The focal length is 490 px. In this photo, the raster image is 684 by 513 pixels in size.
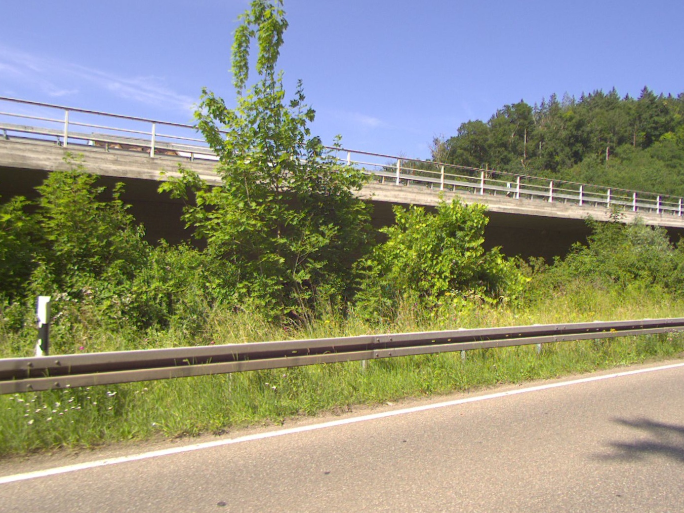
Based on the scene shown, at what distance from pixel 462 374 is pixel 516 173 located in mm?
18519

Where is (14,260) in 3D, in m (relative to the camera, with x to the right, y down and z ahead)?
(-6.07, 0.07, 8.52)

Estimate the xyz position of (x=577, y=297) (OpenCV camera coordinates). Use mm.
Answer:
(6882, 1177, 14981)

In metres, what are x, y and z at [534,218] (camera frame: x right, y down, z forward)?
(10.18, -1.94, 27.10)

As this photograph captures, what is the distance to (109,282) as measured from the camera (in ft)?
29.0

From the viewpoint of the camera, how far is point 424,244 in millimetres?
12591

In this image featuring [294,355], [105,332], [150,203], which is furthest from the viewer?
[150,203]

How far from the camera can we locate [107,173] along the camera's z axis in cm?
1331

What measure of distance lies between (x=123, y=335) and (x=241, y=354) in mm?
3384

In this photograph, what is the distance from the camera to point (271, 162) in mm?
10347

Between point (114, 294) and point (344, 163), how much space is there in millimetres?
4993

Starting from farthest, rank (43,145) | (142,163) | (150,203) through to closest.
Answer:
(150,203)
(142,163)
(43,145)

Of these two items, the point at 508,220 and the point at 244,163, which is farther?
the point at 508,220

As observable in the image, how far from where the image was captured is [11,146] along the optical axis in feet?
39.3

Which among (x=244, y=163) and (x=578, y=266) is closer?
(x=244, y=163)

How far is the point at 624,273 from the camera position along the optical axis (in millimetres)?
16866

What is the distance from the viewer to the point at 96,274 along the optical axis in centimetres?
910

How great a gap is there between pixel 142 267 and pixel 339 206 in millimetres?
4650

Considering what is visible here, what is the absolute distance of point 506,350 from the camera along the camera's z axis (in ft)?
27.2

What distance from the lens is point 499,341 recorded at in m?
7.89

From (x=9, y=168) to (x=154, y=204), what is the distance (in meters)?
5.36

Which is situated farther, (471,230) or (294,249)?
(471,230)

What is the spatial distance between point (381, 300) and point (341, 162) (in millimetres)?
3160
